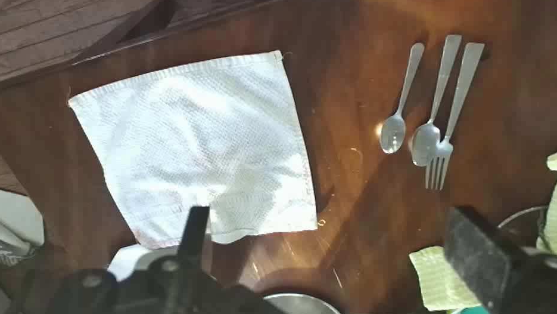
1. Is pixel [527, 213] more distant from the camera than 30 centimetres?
Yes
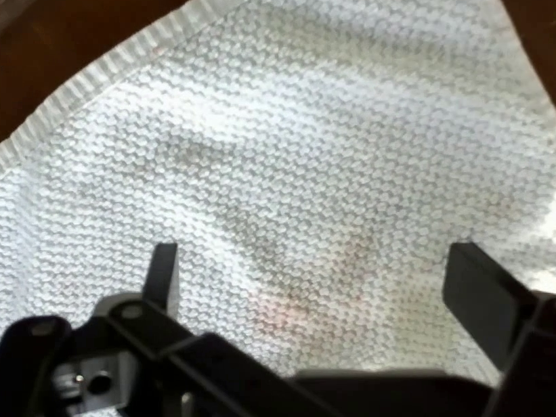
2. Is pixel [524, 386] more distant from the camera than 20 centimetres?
No
